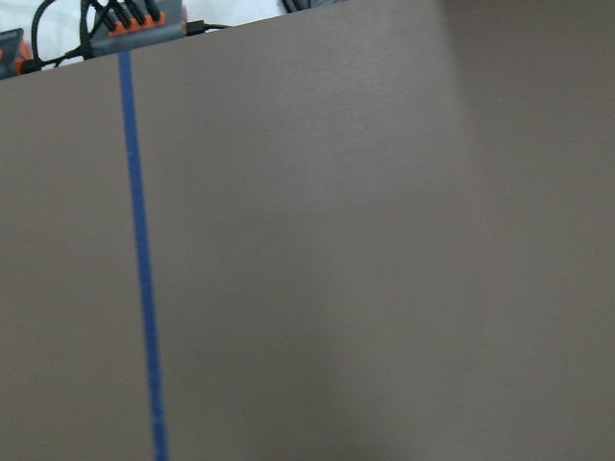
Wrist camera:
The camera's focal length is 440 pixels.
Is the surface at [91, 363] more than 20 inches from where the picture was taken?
no
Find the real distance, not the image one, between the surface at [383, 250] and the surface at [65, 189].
9.9 inches
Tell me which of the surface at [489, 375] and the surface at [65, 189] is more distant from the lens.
the surface at [65, 189]
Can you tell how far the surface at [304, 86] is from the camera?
13.4 inches
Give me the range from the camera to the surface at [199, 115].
13.6 inches
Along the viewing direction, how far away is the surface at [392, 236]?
12.6 inches
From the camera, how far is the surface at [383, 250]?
12.6 inches
